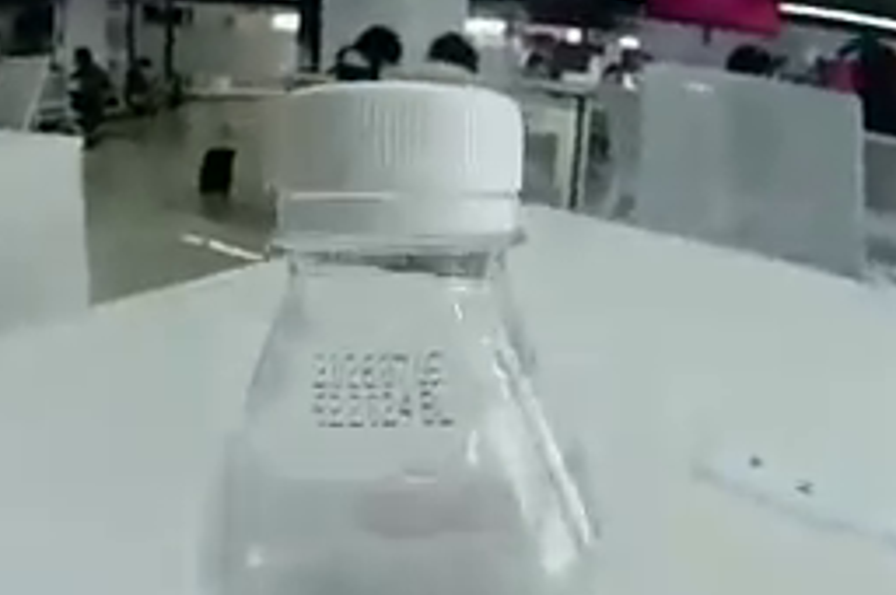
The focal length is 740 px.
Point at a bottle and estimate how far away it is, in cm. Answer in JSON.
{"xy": [400, 502], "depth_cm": 8.4}
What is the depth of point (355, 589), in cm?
8.3
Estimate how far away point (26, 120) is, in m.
2.230
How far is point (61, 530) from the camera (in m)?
0.298
